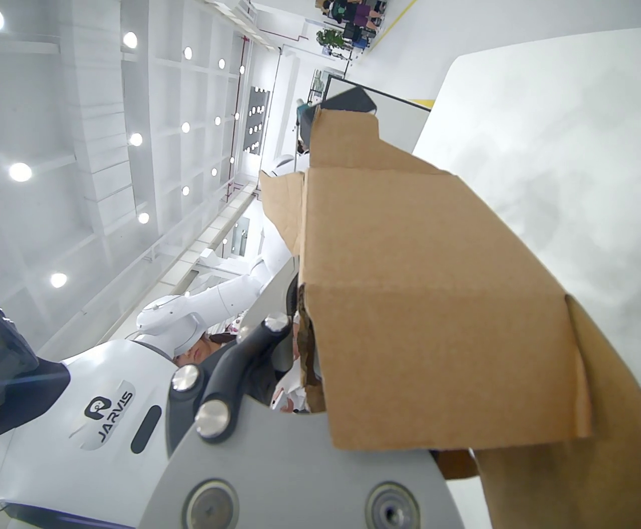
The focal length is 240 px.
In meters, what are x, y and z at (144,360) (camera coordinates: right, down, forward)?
(-0.308, 0.206, 0.422)

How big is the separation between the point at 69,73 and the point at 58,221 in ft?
7.292

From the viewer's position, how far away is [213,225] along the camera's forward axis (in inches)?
273.46

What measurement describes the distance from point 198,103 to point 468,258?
7050 millimetres

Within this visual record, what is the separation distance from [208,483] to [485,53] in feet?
1.911

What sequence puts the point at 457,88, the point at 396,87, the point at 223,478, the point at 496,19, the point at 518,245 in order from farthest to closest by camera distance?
the point at 396,87
the point at 496,19
the point at 457,88
the point at 518,245
the point at 223,478

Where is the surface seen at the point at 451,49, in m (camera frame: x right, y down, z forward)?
(1.045, -1.485, 1.669)

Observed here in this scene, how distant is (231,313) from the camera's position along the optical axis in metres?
0.593

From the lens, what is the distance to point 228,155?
7.115 metres

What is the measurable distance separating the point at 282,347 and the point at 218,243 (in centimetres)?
699.4

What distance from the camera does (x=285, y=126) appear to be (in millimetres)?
6573

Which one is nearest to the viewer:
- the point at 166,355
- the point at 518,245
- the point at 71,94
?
the point at 518,245

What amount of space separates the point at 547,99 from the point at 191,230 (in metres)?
7.257

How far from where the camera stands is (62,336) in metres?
3.610

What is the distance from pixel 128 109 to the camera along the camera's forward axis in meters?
4.249

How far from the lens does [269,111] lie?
657.3cm

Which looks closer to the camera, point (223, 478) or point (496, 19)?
point (223, 478)

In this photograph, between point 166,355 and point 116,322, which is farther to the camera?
point 116,322

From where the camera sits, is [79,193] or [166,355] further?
[79,193]

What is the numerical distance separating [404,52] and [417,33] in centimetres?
30.8

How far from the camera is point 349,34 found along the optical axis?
179.87 inches

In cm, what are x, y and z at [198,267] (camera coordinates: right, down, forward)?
(-292.2, 47.9, 607.2)

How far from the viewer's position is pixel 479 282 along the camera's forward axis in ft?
0.205
